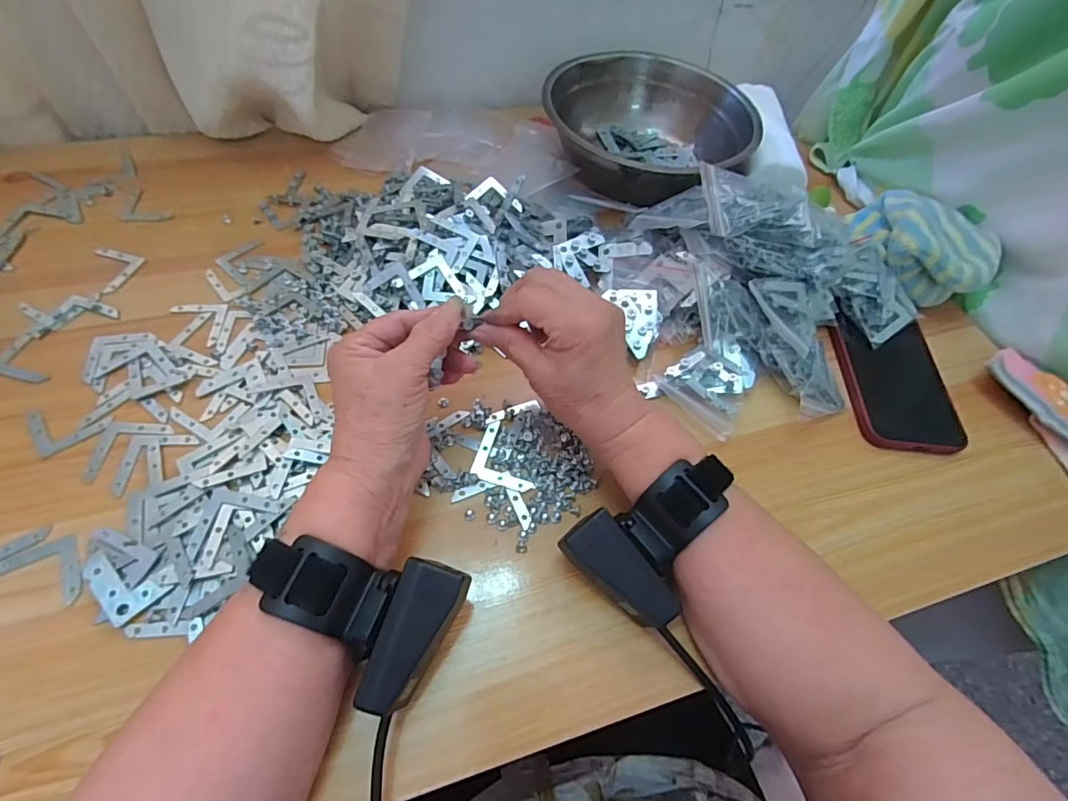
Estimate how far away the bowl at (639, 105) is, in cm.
50.8
